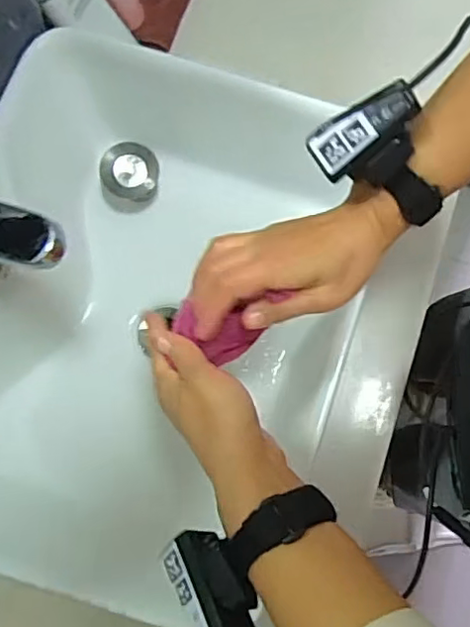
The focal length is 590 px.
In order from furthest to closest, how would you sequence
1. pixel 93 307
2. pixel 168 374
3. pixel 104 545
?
1. pixel 93 307
2. pixel 104 545
3. pixel 168 374

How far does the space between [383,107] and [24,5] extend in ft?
1.299

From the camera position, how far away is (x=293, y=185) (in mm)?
631

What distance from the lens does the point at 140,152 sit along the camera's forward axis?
0.631 m

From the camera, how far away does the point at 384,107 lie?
34.9 centimetres

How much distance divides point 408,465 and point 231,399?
1.689 ft

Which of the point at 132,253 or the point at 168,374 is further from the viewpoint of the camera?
the point at 132,253

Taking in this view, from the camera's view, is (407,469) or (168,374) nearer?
(168,374)

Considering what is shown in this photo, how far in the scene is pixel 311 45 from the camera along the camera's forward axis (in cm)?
76.5

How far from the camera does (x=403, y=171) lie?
14.40 inches

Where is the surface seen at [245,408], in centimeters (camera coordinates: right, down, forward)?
(0.8, 6.0, 35.6)

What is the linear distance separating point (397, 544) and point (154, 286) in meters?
0.863

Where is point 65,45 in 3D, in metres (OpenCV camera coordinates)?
(-0.149, -0.242, 0.592)

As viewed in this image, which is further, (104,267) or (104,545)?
(104,267)

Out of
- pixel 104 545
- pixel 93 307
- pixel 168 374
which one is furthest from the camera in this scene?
pixel 93 307

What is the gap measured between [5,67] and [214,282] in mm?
333

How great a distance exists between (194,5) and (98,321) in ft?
1.288

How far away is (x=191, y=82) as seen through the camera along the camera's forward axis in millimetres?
581

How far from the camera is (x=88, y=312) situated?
0.648 metres

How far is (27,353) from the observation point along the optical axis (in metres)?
0.621

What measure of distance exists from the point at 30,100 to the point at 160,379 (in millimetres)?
338

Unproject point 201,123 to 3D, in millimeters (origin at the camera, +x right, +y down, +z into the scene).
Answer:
(-28, -184, 611)

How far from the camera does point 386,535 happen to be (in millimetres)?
1205
